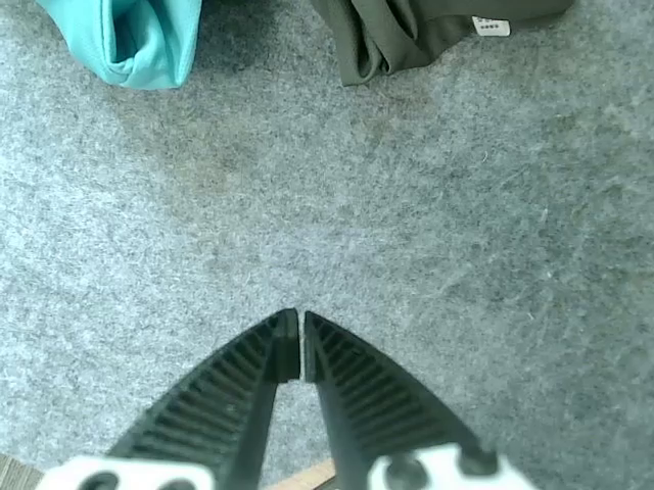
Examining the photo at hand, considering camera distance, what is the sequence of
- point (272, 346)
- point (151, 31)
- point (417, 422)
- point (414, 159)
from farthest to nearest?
point (414, 159) → point (151, 31) → point (272, 346) → point (417, 422)

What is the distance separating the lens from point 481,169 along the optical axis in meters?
0.225

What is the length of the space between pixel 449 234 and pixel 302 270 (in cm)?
7.5

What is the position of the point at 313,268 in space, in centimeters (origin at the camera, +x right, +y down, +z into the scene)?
(-0.6, 1.2, 23.5)

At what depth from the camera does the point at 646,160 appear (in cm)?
22.1

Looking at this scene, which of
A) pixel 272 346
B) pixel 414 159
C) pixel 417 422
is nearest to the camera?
pixel 417 422

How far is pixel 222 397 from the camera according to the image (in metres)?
0.096

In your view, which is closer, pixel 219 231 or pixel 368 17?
pixel 368 17

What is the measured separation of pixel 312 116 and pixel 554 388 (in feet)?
0.602

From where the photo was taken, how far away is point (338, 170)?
0.751 feet

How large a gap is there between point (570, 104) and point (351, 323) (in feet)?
0.491

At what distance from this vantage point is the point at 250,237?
0.235 meters

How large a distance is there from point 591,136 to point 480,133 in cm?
5.2

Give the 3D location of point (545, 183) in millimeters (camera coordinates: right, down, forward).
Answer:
(107, -31, 225)

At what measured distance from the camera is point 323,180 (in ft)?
0.753

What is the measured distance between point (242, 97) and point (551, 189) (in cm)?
15.7

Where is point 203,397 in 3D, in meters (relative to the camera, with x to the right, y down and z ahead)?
(-0.025, 0.031, 0.095)

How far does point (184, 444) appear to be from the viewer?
0.272ft

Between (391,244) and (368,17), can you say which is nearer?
(368,17)

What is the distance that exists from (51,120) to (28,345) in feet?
0.390

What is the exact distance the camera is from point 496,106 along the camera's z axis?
22.2 cm

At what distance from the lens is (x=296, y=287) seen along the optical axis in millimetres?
236

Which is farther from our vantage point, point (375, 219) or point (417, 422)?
point (375, 219)
